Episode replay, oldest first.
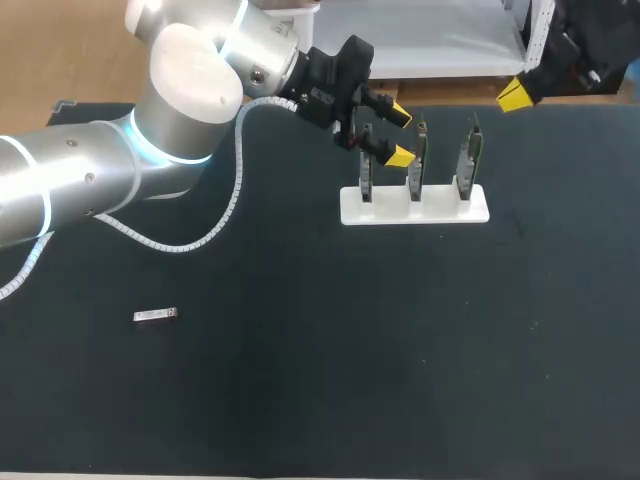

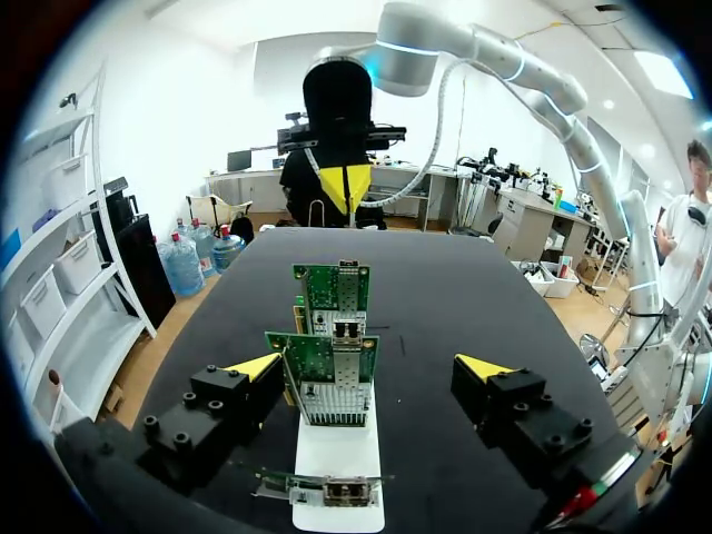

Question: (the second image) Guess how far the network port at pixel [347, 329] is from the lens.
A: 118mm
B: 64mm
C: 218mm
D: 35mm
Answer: A

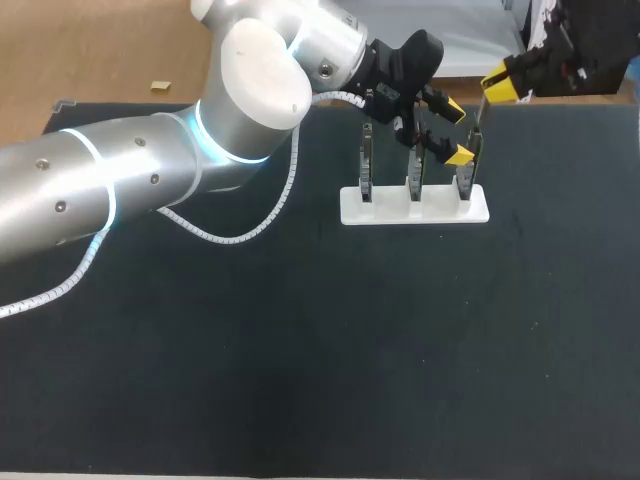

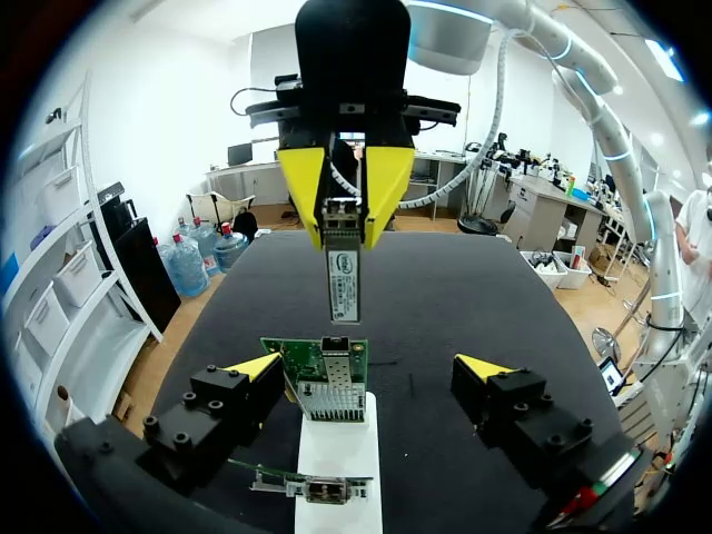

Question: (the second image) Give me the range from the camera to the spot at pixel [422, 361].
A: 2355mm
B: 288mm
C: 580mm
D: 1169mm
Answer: B

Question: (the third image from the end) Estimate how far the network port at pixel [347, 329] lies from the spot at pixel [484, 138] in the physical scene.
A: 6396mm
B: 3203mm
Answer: B

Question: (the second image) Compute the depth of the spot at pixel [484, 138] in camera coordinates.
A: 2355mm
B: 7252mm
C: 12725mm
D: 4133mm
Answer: A

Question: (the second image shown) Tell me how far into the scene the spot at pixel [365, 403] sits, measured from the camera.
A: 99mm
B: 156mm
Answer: B

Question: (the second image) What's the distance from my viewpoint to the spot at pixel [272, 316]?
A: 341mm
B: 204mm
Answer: A

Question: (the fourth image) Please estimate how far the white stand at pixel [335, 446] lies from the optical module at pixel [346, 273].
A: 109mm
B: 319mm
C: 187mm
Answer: C

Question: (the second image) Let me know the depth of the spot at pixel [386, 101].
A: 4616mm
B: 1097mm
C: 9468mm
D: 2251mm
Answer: D

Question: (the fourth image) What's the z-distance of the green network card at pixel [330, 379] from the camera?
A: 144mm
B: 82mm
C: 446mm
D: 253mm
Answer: A

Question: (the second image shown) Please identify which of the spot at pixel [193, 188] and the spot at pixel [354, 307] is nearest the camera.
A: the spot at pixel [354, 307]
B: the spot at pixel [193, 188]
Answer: A

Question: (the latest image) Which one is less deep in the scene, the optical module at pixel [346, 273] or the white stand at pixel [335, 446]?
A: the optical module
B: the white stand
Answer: A

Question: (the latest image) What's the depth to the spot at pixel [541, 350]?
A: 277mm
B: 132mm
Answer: A

